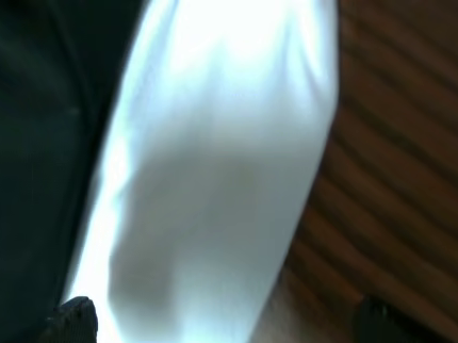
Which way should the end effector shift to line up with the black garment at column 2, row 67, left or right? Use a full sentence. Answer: The side of the gripper that the black garment at column 2, row 67 is on is the left.
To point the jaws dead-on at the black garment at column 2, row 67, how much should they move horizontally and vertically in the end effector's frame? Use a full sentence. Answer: To center the black garment at column 2, row 67 on the tool axis, the gripper moves 2.8 inches to the left and 2.4 inches up.
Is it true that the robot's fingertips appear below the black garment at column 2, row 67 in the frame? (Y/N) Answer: Y.
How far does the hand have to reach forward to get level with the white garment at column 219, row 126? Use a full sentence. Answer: Along the tool axis, the white garment at column 219, row 126 sits beyond the tool tip by 1.2 inches.
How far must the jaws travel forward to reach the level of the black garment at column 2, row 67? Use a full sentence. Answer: The forward distance from the fingertips along the tool axis to the black garment at column 2, row 67 is 1.8 inches.
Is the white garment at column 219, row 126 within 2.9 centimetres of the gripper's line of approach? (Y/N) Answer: N
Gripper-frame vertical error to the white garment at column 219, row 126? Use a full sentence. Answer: The TCP, moving up or down in the gripper's own frame to center on the white garment at column 219, row 126, needs to go 1.8 inches up.
